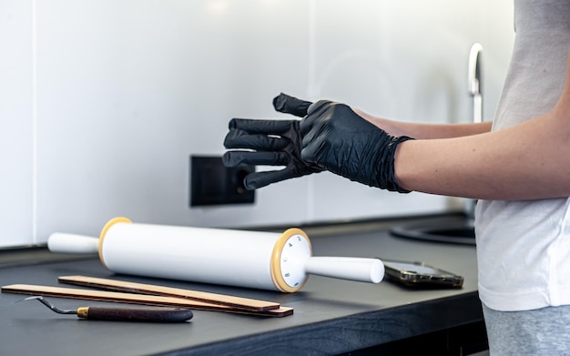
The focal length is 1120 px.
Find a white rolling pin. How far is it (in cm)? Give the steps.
Location: (214, 256)
Edge pixels: (47, 242), (383, 269)
Size in pixels = √((383 − 47)² + (269 − 242)²) = 337 px
Real size ≈ 40.9 cm
Depth = focal length × real size / size in pixels = 1120 × 40.9 / 337 = 135.9 cm
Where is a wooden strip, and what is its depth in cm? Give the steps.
Location: (168, 292)
Edge pixels: (59, 278), (278, 307)
Size in pixels = √((278 − 59)² + (307 − 278)²) = 221 px
Real size ≈ 25.6 cm
Depth = focal length × real size / size in pixels = 1120 × 25.6 / 221 = 129.7 cm
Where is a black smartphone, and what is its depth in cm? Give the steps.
Location: (420, 275)
Edge pixels: (384, 269), (463, 282)
Size in pixels = √((463 − 384)² + (282 − 269)²) = 80 px
Real size ≈ 10.0 cm
Depth = focal length × real size / size in pixels = 1120 × 10.0 / 80 = 140.0 cm
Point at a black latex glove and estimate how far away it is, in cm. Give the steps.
Location: (350, 145)
Edge pixels: (305, 117), (408, 191)
Size in pixels = √((408 − 305)² + (191 − 117)²) = 127 px
Real size ≈ 14.6 cm
Depth = focal length × real size / size in pixels = 1120 × 14.6 / 127 = 128.8 cm
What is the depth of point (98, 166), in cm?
164.3
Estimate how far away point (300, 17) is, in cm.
196.2
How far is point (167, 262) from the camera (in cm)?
138.0
